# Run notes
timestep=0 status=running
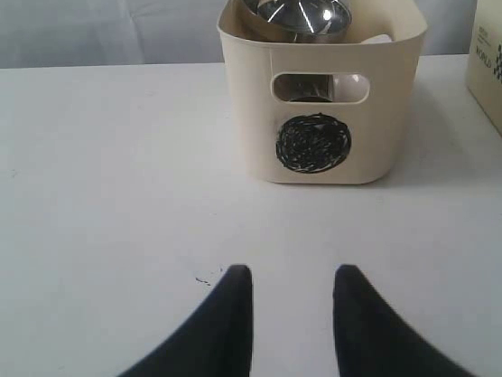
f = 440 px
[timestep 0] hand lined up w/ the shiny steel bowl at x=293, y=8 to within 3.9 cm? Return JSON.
{"answer": false}
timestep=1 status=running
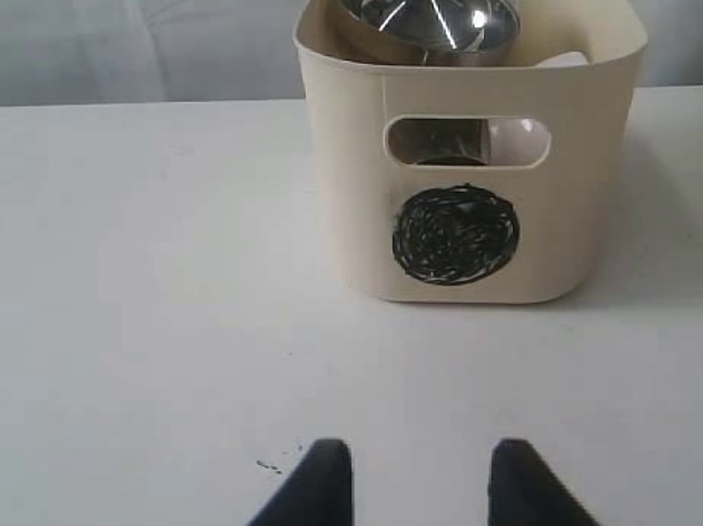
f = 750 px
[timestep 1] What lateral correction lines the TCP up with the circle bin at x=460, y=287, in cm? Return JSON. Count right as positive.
{"right_cm": 2.5}
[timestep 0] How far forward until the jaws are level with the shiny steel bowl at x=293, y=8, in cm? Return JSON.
{"answer_cm": 41.7}
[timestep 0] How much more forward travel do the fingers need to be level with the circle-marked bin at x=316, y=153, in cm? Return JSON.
{"answer_cm": 26.6}
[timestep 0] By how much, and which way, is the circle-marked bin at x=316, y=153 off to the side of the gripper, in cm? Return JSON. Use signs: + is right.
{"right_cm": 2.4}
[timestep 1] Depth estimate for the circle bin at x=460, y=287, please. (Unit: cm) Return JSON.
{"answer_cm": 40.4}
